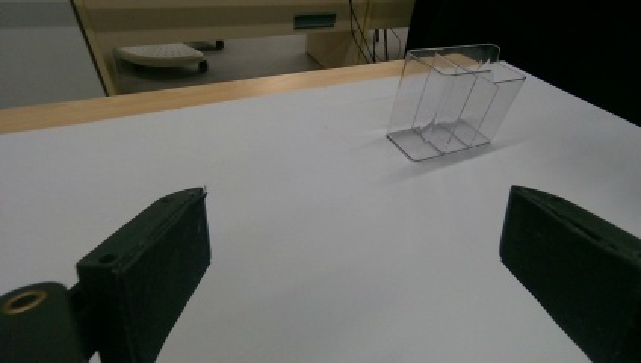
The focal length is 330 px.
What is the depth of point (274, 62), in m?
1.89
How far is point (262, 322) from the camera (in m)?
0.21
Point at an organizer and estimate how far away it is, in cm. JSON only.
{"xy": [460, 86], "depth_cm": 30.2}
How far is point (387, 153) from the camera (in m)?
0.36
